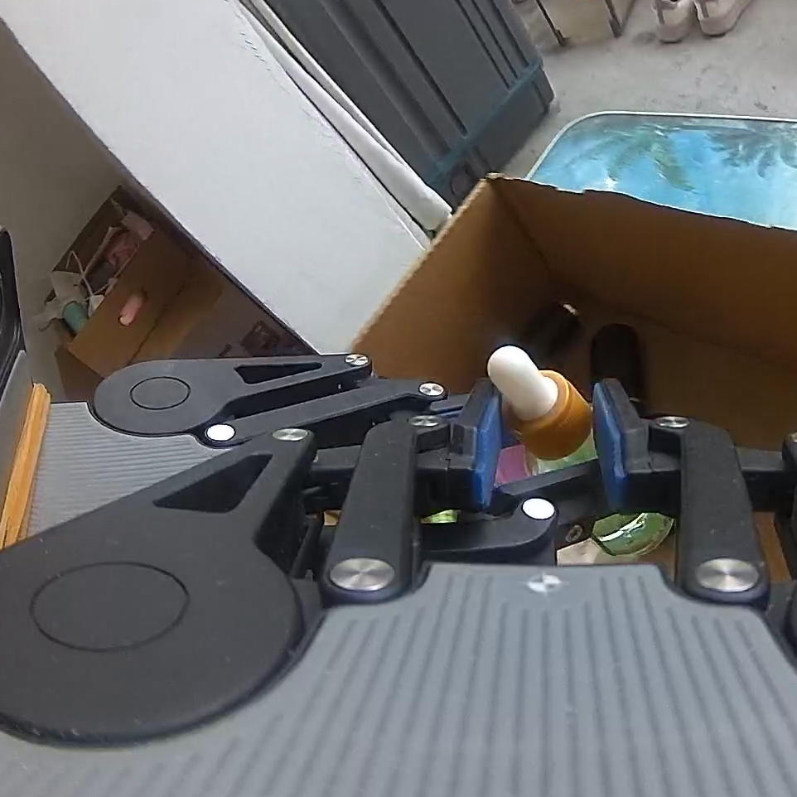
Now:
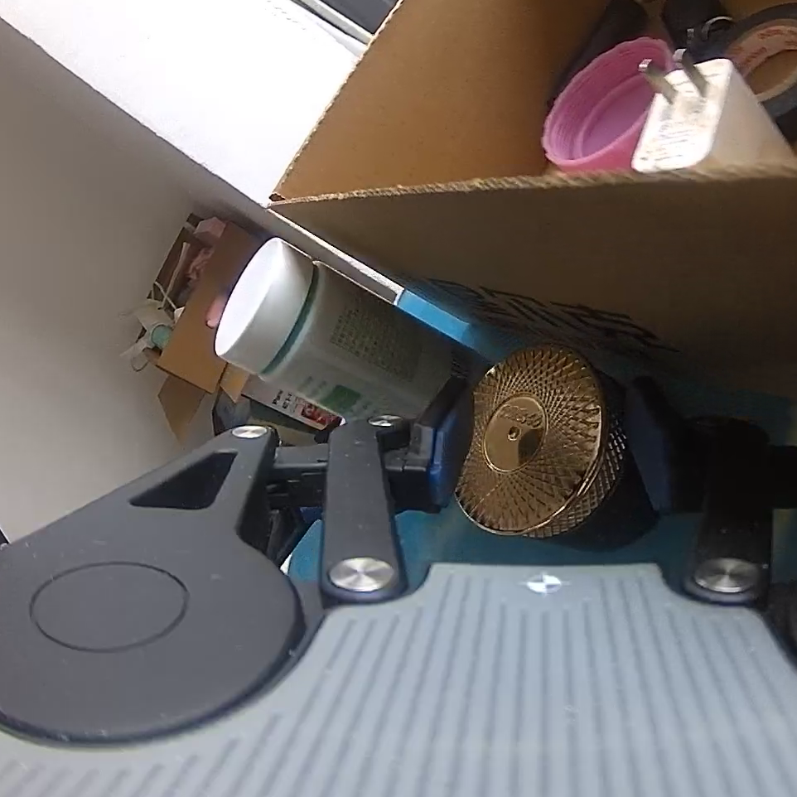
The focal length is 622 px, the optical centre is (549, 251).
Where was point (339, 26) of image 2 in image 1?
[304, 65]
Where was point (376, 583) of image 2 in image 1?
on the gripper
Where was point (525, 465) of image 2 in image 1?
hidden
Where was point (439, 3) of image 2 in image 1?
[413, 323]
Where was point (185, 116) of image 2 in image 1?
[140, 136]
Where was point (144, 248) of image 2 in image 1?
[70, 210]
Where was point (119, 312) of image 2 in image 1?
[35, 267]
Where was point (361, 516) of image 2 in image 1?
on the gripper
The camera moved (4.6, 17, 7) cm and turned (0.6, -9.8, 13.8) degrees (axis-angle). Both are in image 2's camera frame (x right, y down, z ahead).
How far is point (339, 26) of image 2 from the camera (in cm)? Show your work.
Same point in image 1: (304, 65)
Lens distortion: too large to triangulate
Depth by eye ≈ 100.7 cm
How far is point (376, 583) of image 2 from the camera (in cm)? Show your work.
Same point in image 1: it moves with the camera, so can't triangulate
Depth by eye ≈ 5.5 cm
